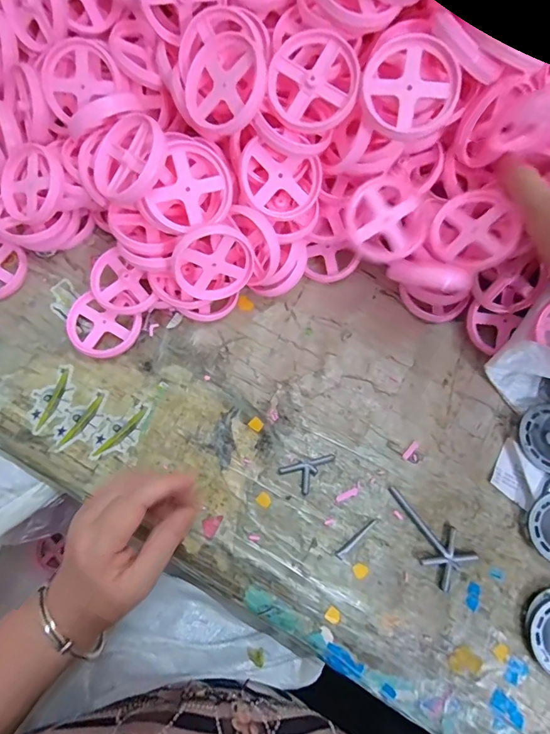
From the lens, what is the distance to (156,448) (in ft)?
1.139

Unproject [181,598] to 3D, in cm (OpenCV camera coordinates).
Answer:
(-8.2, 20.4, 36.0)

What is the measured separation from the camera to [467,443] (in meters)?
0.356

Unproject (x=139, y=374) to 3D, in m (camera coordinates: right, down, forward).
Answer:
(-0.122, 0.007, 0.365)

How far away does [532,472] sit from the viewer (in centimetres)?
34.2

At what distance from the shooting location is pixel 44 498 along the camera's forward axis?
0.359 meters

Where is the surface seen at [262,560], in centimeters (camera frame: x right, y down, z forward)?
(-1.0, 15.5, 32.6)

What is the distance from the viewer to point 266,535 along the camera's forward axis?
331 millimetres

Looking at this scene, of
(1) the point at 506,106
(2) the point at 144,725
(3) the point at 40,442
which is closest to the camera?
(2) the point at 144,725

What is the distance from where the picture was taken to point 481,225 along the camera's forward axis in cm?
32.1

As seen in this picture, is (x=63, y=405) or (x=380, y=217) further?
(x=63, y=405)

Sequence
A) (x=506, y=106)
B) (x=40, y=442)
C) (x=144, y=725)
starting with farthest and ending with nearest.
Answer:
1. (x=40, y=442)
2. (x=506, y=106)
3. (x=144, y=725)

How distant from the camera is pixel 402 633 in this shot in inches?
12.40

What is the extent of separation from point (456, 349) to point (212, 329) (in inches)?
8.89

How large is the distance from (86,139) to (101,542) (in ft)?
0.990

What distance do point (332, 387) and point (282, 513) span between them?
115 mm

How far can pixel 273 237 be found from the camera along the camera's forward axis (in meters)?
0.320

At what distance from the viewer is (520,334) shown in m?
0.344

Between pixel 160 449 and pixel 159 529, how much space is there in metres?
0.091

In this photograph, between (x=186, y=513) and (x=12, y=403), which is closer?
(x=186, y=513)

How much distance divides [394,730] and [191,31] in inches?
24.09

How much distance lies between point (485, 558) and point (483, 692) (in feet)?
0.303

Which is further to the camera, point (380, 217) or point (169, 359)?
point (169, 359)
